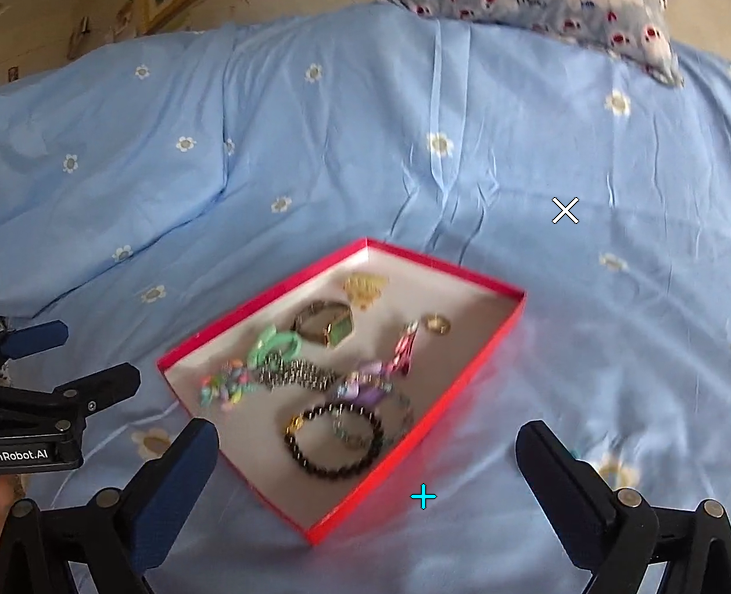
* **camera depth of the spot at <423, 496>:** 185 millimeters
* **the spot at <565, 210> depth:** 460 millimeters
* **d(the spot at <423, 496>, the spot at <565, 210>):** 453 millimeters
